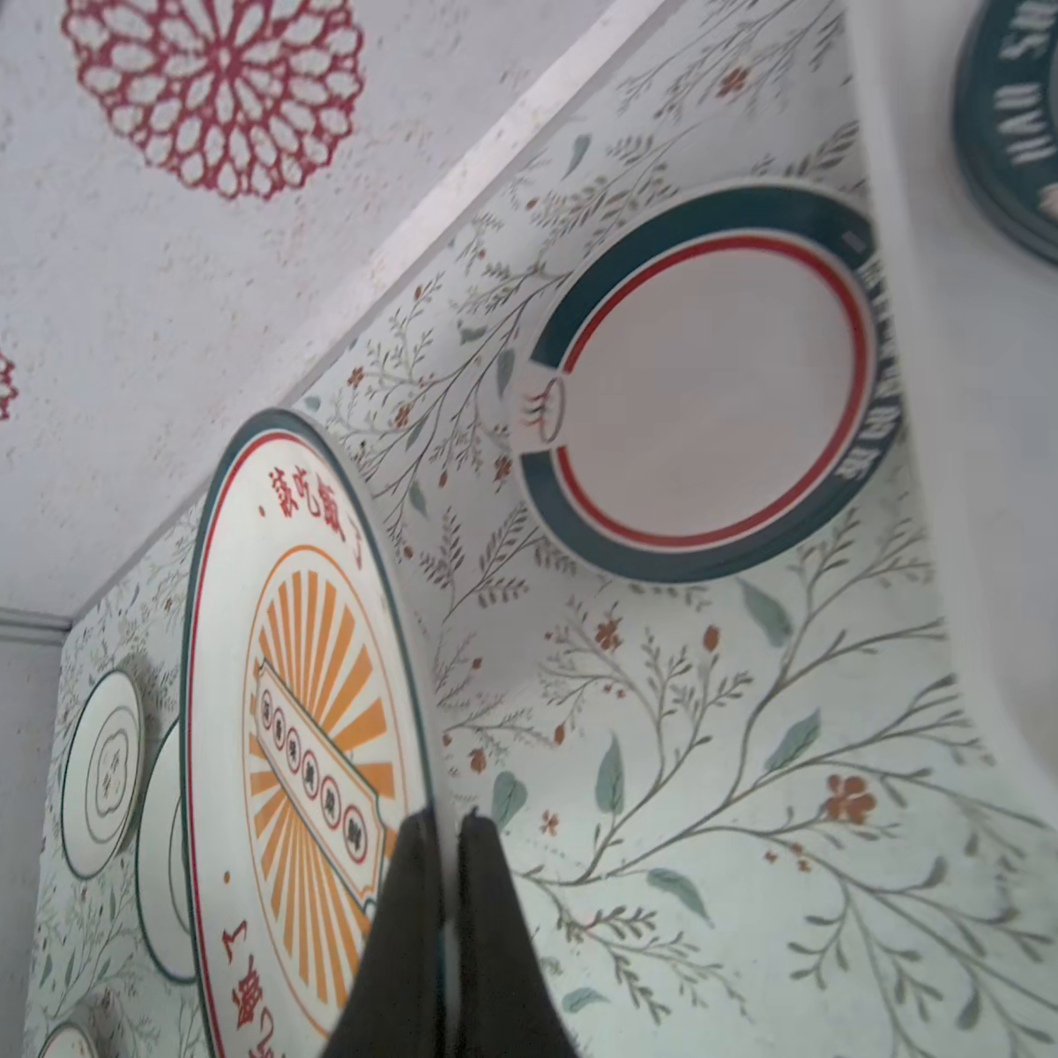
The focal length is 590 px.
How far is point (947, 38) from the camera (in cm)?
23.3
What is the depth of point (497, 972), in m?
0.06
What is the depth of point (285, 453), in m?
0.17
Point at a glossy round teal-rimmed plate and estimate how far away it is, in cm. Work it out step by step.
Pixel: (706, 391)
Edges: (670, 205), (732, 572)
Apparent size = sqrt((732 - 670)^2 + (572 - 205)^2) = 372 px
Physical size: about 18.1 cm
Distance from the camera = focal length * physical size / apparent size = 590 * 18.1 / 372 = 28.7 cm
